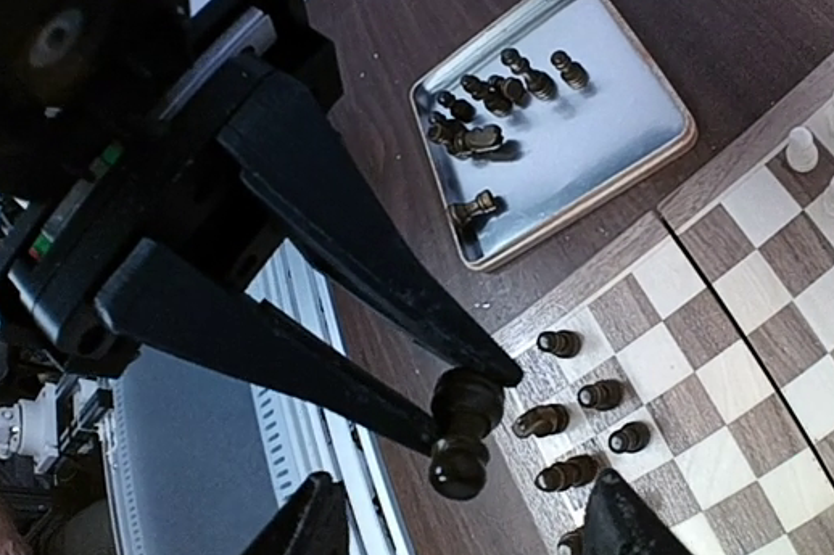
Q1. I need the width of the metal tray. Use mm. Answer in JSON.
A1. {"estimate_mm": 172}

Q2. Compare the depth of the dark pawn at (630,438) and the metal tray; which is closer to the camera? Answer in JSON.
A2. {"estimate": "dark pawn"}

